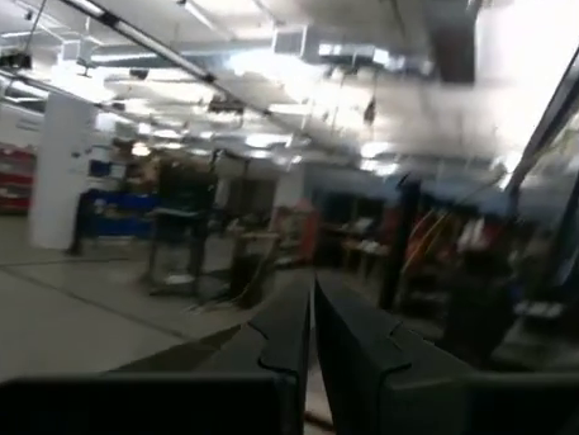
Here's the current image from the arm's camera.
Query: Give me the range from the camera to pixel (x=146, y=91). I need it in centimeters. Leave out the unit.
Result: 541.7
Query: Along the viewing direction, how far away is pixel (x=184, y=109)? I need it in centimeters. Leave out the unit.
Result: 547.4
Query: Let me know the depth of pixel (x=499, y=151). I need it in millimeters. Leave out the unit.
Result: 5017
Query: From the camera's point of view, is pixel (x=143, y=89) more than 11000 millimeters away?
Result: no
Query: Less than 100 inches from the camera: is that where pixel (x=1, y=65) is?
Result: no
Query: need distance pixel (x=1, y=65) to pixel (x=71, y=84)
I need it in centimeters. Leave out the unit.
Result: 81.1
